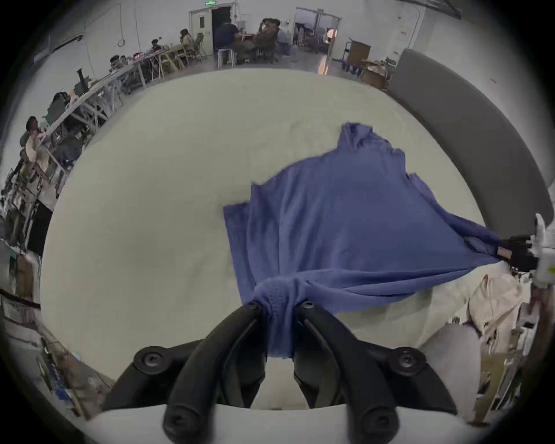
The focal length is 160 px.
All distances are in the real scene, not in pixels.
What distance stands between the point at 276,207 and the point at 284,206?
0.56 inches

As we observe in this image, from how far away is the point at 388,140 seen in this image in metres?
0.448

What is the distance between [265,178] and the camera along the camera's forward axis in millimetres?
314

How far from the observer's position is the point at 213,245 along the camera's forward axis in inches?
9.69

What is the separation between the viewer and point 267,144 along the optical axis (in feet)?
1.184

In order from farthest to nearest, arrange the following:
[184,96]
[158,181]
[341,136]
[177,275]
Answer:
[184,96], [341,136], [158,181], [177,275]

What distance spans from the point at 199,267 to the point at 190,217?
0.091m

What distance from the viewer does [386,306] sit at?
0.235 m

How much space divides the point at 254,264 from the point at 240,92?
0.663 metres

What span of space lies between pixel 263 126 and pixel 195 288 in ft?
1.353

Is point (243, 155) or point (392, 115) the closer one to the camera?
point (243, 155)

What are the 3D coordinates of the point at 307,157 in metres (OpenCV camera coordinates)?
(0.067, -0.147, 0.352)

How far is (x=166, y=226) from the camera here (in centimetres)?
25.1

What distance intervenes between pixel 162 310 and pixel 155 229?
141 mm

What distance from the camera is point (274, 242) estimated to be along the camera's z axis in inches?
10.21

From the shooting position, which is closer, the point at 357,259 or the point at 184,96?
the point at 357,259

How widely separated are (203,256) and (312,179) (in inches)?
9.48

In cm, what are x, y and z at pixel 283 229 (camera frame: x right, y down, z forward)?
(0.9, 1.2, 26.7)

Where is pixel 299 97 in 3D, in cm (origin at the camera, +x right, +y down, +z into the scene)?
(8.5, -48.9, 52.2)

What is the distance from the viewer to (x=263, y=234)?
10.39 inches

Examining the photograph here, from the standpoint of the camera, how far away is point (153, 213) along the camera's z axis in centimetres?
25.9

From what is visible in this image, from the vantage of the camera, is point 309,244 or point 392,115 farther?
point 392,115

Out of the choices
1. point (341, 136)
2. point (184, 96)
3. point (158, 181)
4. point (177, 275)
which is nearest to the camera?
point (177, 275)
